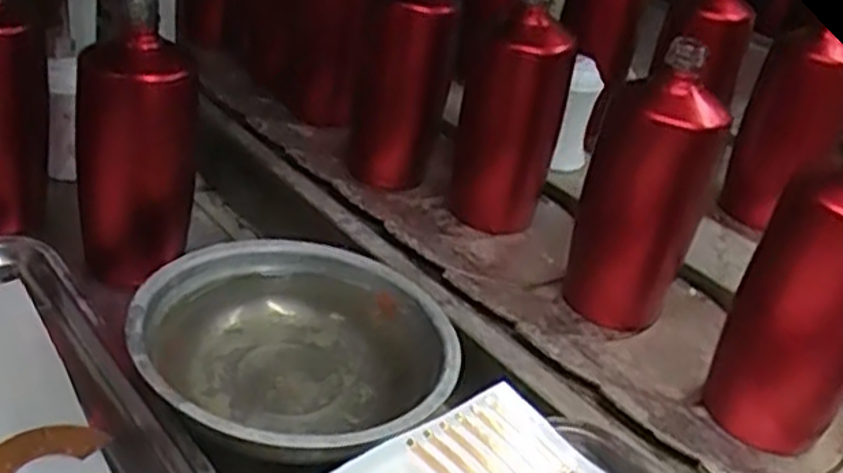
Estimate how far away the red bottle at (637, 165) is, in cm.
59.3
